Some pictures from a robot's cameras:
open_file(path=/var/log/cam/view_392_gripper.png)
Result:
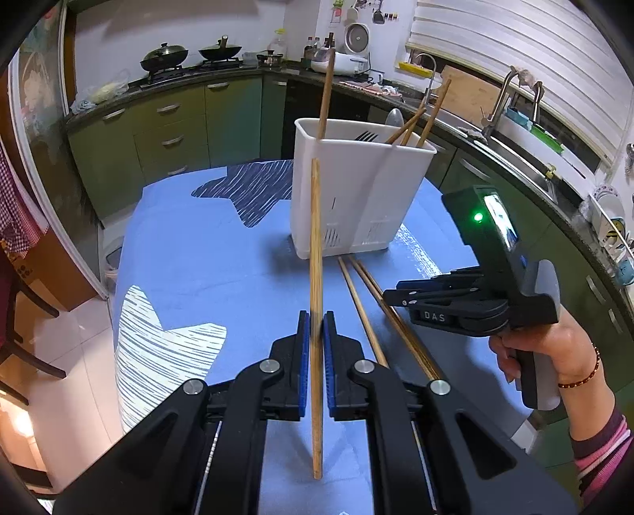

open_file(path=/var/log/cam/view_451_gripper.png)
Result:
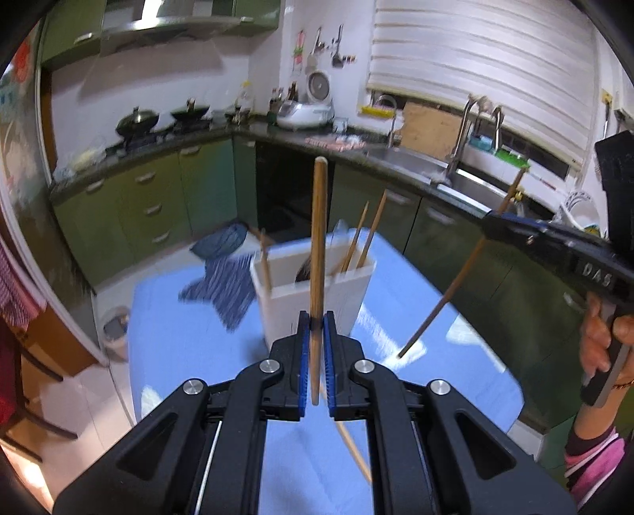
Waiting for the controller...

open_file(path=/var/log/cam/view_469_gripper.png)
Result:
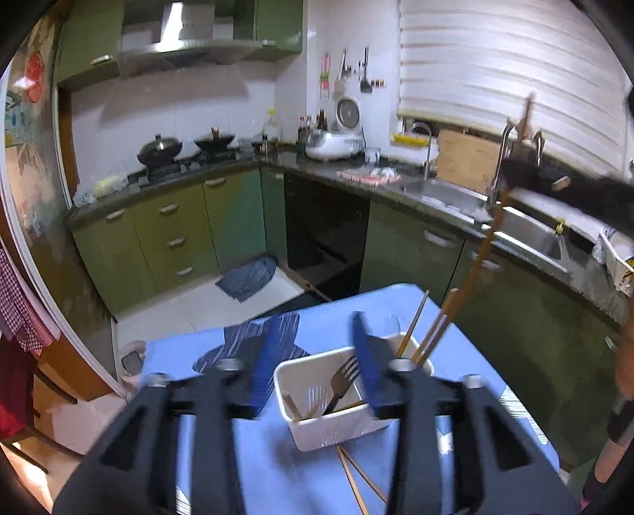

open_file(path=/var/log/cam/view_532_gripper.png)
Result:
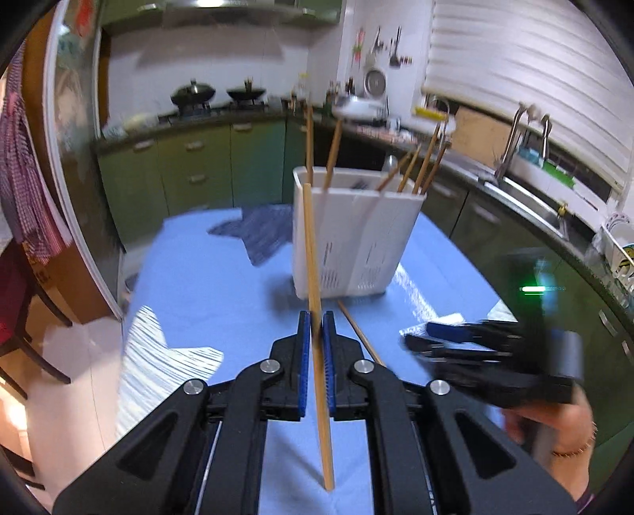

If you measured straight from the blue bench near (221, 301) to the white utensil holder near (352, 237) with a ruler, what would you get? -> The actual distance between the blue bench near (221, 301) and the white utensil holder near (352, 237) is close to 7 inches.
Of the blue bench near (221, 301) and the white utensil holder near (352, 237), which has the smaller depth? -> Between the blue bench near (221, 301) and the white utensil holder near (352, 237), the lens is nearest to the white utensil holder.
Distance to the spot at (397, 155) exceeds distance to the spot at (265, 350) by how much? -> The distance from the camera to the spot at (397, 155) exceeds that to the spot at (265, 350) by 25 inches.
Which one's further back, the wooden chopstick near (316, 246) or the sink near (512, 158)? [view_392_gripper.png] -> Checking the wooden chopstick near (316, 246) against the sink near (512, 158), the farther from the camera turns out to be the sink.
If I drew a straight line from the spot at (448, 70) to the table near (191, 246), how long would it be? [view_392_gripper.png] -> The distance of the spot at (448, 70) from the table near (191, 246) is about 59 inches.
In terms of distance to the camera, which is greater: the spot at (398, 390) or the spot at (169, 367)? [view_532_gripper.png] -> Between the spot at (398, 390) and the spot at (169, 367), the object deeper in the scene is the spot at (169, 367).
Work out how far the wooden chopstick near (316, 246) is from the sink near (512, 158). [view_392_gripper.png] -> Taking depth into account, the wooden chopstick near (316, 246) and the sink near (512, 158) are 42 inches apart.
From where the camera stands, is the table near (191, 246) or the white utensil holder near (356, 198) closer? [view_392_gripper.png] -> Measured from the camera, the closer of the table near (191, 246) and the white utensil holder near (356, 198) is the white utensil holder.
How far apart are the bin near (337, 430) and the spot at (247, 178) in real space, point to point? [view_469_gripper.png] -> The bin near (337, 430) and the spot at (247, 178) are 60 inches apart.
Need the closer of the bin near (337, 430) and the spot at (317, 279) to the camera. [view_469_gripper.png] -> Comparing the bin near (337, 430) with the spot at (317, 279), the nearer to the camera is the bin near (337, 430).
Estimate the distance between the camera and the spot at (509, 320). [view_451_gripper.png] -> The spot at (509, 320) has a depth from the camera of 27 inches.
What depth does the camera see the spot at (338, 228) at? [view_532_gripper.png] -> From where the picture was taken, the spot at (338, 228) is about 10 inches away.
